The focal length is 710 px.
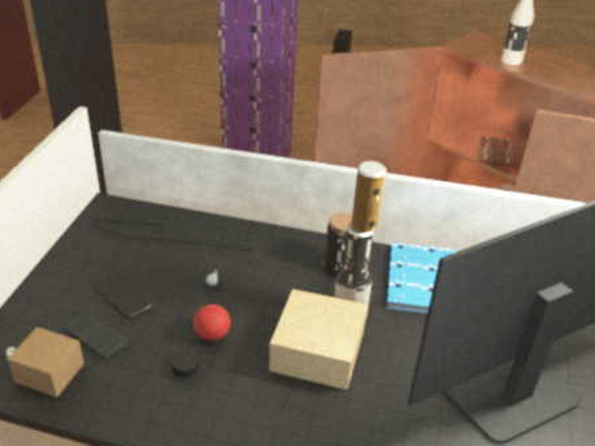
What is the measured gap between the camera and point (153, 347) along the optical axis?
4.814 feet

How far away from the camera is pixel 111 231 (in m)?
1.78

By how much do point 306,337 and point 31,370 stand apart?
0.54 metres

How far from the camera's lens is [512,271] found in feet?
3.82

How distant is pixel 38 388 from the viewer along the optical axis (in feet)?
4.42

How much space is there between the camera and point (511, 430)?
133.6 cm

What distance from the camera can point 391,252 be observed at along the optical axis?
1.76 m

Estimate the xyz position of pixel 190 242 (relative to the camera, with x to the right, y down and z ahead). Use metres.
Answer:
(-0.269, 0.048, 1.764)

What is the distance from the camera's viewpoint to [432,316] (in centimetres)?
111.2

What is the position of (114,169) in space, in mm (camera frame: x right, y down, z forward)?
(-520, -152, 1984)

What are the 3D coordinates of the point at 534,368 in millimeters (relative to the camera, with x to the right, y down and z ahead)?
(430, 268, 1342)

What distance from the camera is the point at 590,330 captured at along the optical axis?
1.58 metres

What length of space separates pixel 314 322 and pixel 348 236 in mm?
186

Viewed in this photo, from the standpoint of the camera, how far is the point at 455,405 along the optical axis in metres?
1.39
